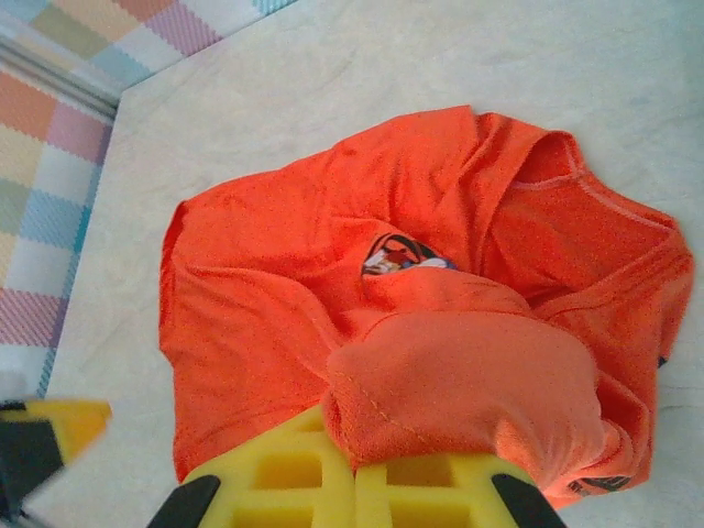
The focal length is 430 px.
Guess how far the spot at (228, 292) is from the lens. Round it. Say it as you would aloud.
forty-seven centimetres
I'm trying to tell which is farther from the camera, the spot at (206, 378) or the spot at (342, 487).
the spot at (206, 378)
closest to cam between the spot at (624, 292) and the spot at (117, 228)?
the spot at (624, 292)
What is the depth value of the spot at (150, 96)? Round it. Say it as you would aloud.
seventy-three centimetres
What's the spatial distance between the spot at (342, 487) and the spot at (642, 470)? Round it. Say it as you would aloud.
twenty-six centimetres
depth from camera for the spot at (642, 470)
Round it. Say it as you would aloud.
twenty-four centimetres
